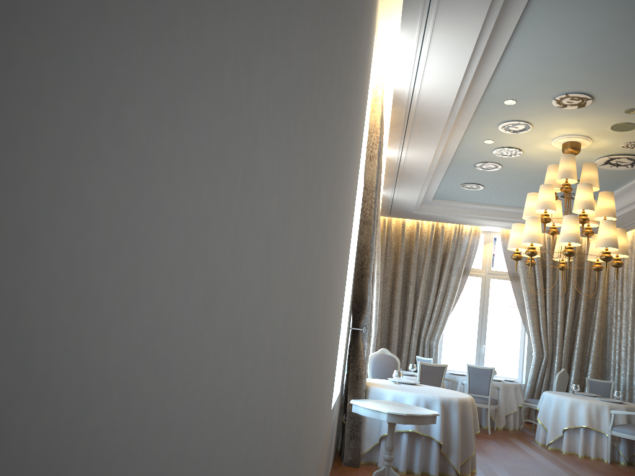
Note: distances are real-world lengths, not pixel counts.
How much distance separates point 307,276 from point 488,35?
12.8 ft

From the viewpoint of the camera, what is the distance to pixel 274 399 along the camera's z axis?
142 cm

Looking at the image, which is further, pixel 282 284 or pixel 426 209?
pixel 426 209

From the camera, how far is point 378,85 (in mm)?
5974

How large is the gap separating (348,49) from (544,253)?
10991 millimetres

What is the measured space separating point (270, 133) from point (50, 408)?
0.71 m

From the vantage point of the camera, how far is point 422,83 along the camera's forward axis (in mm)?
5808

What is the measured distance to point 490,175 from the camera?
9416 millimetres

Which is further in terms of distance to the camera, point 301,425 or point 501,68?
point 501,68

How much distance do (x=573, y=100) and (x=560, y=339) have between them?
22.4 ft

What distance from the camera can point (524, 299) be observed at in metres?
11.8

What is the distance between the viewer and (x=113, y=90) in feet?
1.43

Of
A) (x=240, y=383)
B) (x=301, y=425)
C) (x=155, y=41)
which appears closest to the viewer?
(x=155, y=41)

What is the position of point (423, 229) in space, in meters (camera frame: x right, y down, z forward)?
(2.43, -0.21, 12.56)

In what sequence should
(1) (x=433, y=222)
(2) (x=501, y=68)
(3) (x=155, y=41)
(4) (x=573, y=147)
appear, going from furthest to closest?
(1) (x=433, y=222) → (4) (x=573, y=147) → (2) (x=501, y=68) → (3) (x=155, y=41)

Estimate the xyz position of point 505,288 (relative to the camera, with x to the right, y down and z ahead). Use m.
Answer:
(6.37, 1.72, 18.67)

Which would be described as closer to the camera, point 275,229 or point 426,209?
point 275,229

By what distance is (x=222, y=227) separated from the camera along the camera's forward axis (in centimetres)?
78

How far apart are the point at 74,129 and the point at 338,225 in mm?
2649

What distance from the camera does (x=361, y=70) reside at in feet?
11.4

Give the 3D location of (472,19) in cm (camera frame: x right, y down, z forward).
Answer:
(129, -181, 456)

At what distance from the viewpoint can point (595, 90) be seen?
6012 mm

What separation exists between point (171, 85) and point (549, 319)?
12.4 meters
